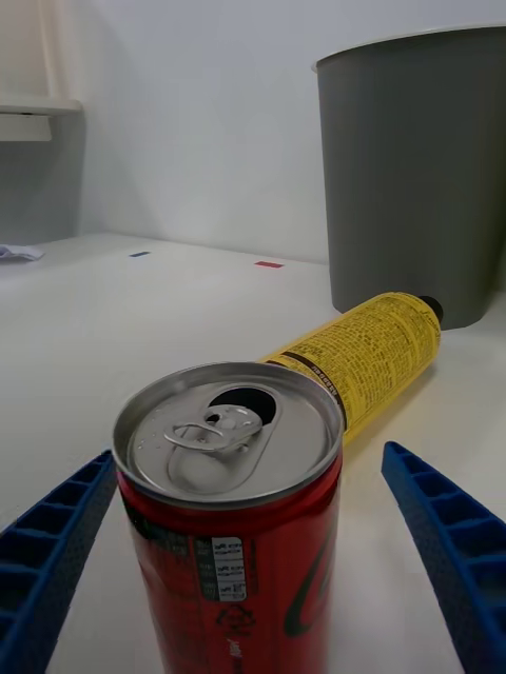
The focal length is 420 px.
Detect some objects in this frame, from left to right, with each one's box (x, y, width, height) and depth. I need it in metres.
1. red soda can: [114, 362, 230, 312], 0.080 m
2. yellow bottle: [262, 293, 179, 150], 0.222 m
3. gray trash bin: [316, 27, 190, 302], 0.302 m

